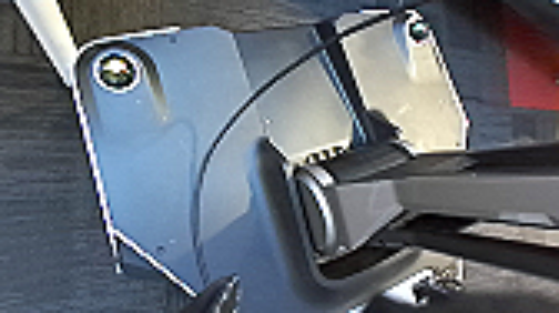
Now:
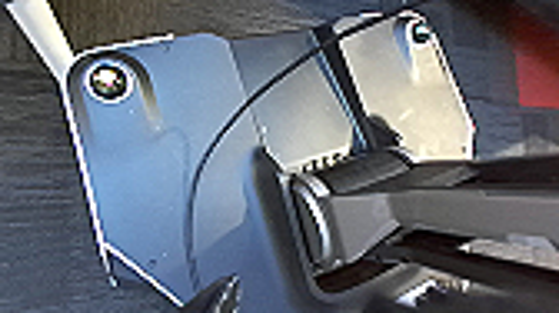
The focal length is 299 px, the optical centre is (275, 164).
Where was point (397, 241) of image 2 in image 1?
[400, 226]
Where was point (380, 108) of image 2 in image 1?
[380, 102]
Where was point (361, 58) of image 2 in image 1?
[361, 54]
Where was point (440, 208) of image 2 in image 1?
[443, 189]
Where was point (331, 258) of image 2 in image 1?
[334, 244]
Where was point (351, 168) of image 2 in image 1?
[353, 158]
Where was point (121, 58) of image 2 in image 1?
[128, 48]
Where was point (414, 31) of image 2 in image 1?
[411, 28]
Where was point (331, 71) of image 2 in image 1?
[331, 65]
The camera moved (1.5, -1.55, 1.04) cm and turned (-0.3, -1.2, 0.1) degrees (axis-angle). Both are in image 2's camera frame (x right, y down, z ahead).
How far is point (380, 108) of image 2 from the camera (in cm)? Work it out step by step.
In image 1: (380, 102)
Lens distortion: small
Without the rotation = (380, 102) rotated by (0.3, 1.2, -0.1) degrees = (387, 100)
Shift in y = 100 - 108 = -8 px, too small to triangulate
Depth by eye ≈ 51.4 cm
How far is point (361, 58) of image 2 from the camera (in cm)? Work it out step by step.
In image 1: (361, 54)
Lens distortion: small
Without the rotation = (361, 54) rotated by (0.3, 1.2, -0.1) degrees = (368, 51)
Shift in x = 368 - 361 = 7 px, too small to triangulate
Depth by eye ≈ 52.4 cm
